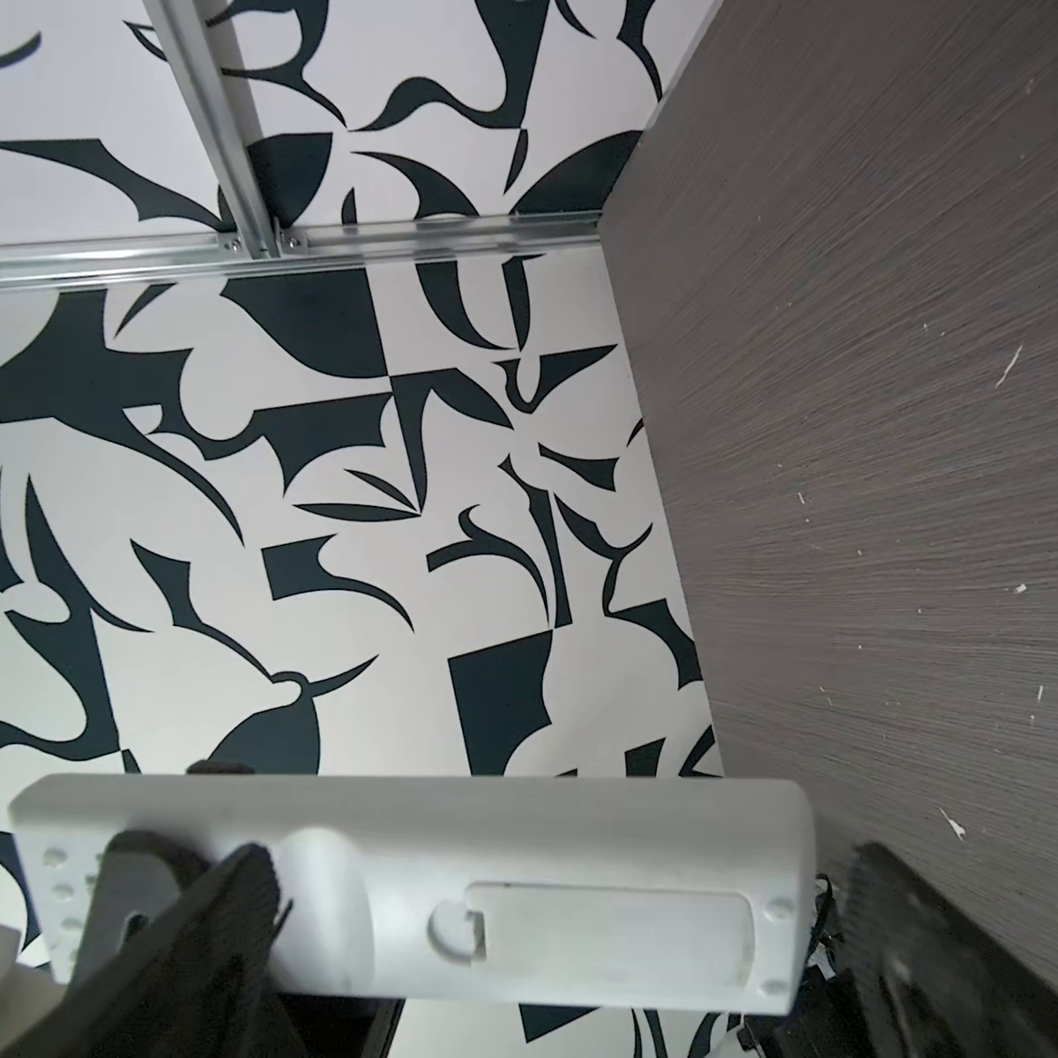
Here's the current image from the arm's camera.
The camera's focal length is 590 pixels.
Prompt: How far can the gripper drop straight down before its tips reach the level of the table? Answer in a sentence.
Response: The drop is 32.3 centimetres.

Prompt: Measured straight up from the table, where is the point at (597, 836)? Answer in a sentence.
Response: It's 30.8 centimetres up.

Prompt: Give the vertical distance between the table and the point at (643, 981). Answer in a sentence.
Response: It's 30.4 centimetres up.

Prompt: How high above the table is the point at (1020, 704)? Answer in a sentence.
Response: It's 0.0 centimetres up.

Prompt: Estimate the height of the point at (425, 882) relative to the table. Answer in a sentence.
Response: It's 34.4 centimetres up.

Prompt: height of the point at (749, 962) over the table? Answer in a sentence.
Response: Its height is 28.4 centimetres.

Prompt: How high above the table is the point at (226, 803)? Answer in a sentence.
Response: Its height is 38.2 centimetres.

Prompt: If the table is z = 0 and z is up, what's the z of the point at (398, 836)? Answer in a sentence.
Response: It's 34.7 centimetres up.

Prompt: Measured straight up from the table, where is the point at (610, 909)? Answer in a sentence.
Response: Its height is 30.9 centimetres.

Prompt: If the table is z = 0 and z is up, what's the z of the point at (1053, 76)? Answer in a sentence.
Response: It's 0.0 centimetres up.

